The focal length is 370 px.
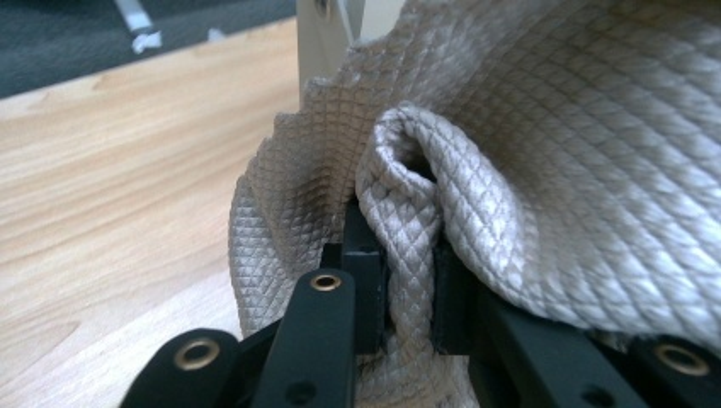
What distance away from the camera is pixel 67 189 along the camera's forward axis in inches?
8.59

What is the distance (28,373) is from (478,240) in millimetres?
215

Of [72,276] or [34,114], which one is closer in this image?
[72,276]

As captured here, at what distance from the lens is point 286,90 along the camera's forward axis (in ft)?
0.925

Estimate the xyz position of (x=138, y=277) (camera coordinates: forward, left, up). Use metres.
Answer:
(0.198, 0.120, -0.039)

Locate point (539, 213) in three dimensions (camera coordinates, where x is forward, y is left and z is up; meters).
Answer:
(0.069, -0.033, -0.002)

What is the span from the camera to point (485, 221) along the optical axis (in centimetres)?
6.9

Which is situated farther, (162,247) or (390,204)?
(162,247)

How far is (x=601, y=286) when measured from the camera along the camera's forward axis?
0.190ft

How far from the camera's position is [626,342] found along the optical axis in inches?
2.29

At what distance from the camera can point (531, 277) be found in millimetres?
63

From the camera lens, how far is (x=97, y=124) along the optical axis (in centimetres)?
24.4

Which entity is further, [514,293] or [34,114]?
[34,114]

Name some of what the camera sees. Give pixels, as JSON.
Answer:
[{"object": "rack", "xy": [329, 33]}, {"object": "cloth", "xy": [545, 153]}]

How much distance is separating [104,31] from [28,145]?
123.1 centimetres

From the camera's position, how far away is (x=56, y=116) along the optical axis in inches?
9.57

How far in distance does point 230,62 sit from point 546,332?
0.298m
